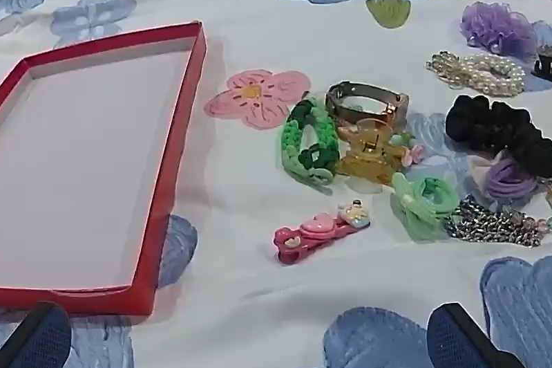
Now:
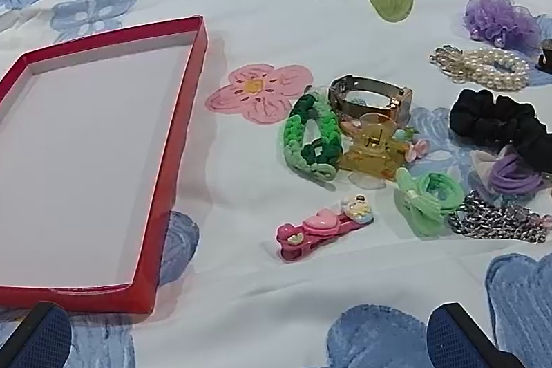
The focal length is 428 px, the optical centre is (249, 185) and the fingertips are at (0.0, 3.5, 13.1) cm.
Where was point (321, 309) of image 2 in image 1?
[318, 311]
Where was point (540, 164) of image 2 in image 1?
[535, 169]
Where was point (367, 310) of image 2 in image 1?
[363, 313]
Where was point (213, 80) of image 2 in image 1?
[211, 86]
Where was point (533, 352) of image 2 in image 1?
[528, 354]
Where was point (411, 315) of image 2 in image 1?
[407, 318]
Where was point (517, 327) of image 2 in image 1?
[512, 329]
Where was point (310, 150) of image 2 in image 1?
[308, 155]
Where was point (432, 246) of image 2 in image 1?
[427, 250]
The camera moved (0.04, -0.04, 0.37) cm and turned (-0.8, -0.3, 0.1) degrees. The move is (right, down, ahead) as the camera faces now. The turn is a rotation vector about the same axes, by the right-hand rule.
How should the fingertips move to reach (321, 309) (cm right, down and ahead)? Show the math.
Match in image 1: (318, 311)
Lens distortion: small
Corrected for the turn = (318, 311) rotated by (0.8, 0.3, -0.1) degrees = (320, 305)
Disparity in y = 305 - 309 = -4 px, too small to triangulate
Depth by eye ≈ 18.7 cm
Right of the camera ≈ 3.3 cm
Down from the camera ≈ 5.6 cm
Offset = (right, down, depth) - fingertips = (3.3, 5.6, 18.7) - (0.0, 3.5, 13.1) = (3.3, 2.1, 5.6) cm
Between the fingers? no
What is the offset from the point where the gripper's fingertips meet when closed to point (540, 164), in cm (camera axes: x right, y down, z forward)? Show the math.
Match in image 1: (535, 169)
Lens distortion: too large to triangulate
Depth by eye ≈ 22.6 cm
Right of the camera ≈ 18.5 cm
Down from the camera ≈ -1.3 cm
Offset = (right, down, depth) - fingertips = (18.5, -1.3, 22.6) - (0.0, 3.5, 13.1) = (18.5, -4.8, 9.5) cm
Between the fingers? no
